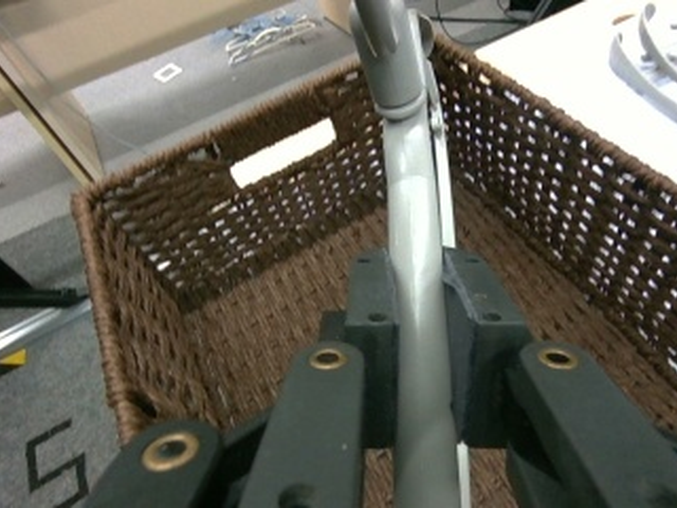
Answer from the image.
<question>Estimate the distance between the camera and the spot at [654, 382]. I need it in cm. Tell me briefly.</question>
<answer>Somewhere near 25.2 centimetres.</answer>
<question>Depth reading at the spot at [620, 155]? I need it in cm. Tell me briefly.</question>
<answer>Around 21.4 centimetres.</answer>
<question>Depth to the spot at [379, 460], please. I need it in cm. Tell me briefly.</question>
<answer>Looks like 26.3 centimetres.</answer>
<question>From where this photo was taken, how far away is the spot at [502, 310]? I need it in cm. Tell me briefly.</question>
<answer>7.8 centimetres, roughly.</answer>
<question>Checking: how far is the spot at [502, 310] from the spot at [178, 140]? I need it in cm. Tell me briefly.</question>
<answer>Roughly 173.8 centimetres in a straight line.</answer>
<question>The spot at [178, 140] — depth? I need it in cm. Tell me briefly.</question>
<answer>Looks like 166.3 centimetres.</answer>
<question>How far is the spot at [174, 113] away from the spot at [620, 155]? I need it in cm. Tell me briefly.</question>
<answer>My estimate is 180.1 centimetres.</answer>
